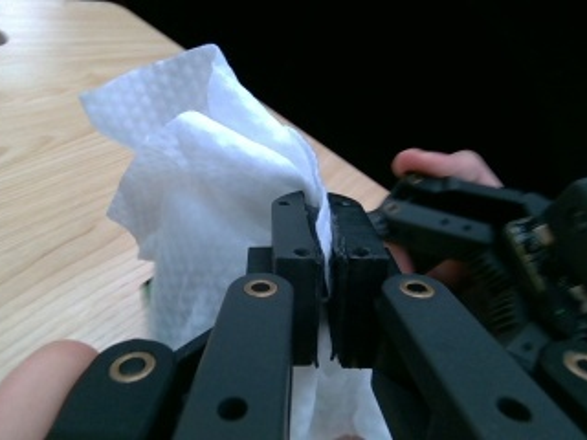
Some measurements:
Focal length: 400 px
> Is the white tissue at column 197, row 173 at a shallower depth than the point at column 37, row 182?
yes
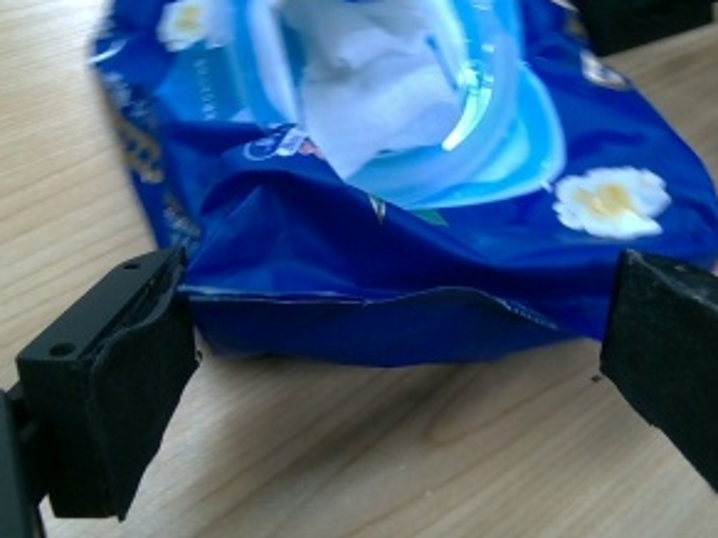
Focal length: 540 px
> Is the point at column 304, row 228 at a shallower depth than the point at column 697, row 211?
yes
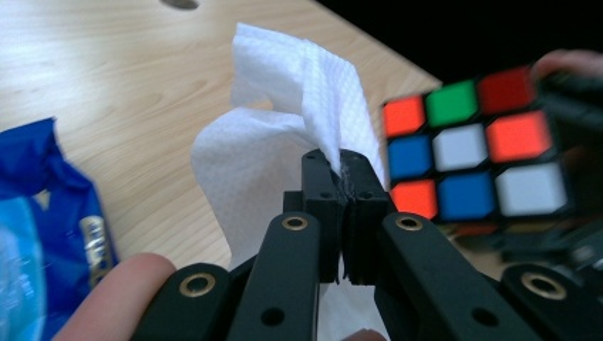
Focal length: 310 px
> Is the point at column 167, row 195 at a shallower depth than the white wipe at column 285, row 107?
no
